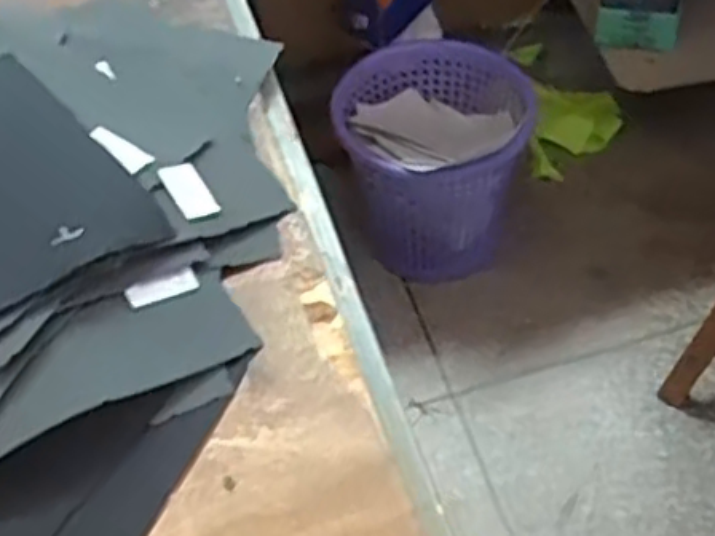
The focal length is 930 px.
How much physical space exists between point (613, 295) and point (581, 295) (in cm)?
5.1

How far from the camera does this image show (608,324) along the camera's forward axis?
143.8 centimetres

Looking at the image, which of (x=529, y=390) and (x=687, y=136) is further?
(x=687, y=136)

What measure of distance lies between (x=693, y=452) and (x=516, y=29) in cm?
95.0

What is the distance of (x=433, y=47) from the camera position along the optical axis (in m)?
1.456

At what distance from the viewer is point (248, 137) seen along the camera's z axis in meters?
0.565

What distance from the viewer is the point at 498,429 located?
131.0cm

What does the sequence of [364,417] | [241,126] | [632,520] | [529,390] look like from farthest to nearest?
[529,390]
[632,520]
[241,126]
[364,417]

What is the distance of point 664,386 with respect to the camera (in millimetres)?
1300

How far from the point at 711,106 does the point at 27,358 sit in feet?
4.720

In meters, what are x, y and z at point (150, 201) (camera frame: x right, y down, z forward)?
(-0.109, -0.035, 0.496)

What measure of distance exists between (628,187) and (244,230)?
1263mm

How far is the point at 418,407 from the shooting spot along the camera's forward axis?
1.363 m

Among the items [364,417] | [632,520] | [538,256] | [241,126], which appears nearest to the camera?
[364,417]

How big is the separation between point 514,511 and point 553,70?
1.008 m

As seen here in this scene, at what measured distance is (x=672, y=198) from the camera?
1608 mm

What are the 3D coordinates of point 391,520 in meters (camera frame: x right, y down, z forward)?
(0.015, 0.110, 0.404)

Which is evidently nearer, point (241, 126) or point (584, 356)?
point (241, 126)

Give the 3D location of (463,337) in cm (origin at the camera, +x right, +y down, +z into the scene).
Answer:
(16.6, 10.9, 144.8)

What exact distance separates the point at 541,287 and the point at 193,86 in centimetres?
99.6

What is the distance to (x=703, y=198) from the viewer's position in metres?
1.598

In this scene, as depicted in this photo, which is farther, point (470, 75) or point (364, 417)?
point (470, 75)

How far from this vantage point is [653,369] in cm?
134.3
